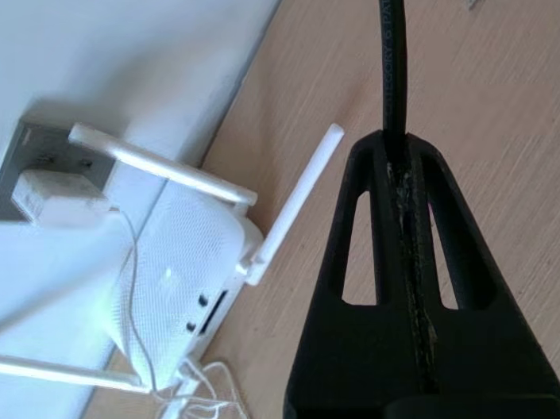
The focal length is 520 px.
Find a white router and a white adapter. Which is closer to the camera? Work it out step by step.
White router: at (174, 278), depth: about 48.2 cm
White adapter: at (52, 199), depth: about 38.6 cm
Compare the depths: 38.6 < 48.2
Answer: white adapter
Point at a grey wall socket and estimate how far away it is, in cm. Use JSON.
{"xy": [10, 174], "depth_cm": 39.1}
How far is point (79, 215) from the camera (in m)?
0.408
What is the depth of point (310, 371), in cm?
7.5
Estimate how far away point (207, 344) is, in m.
0.495
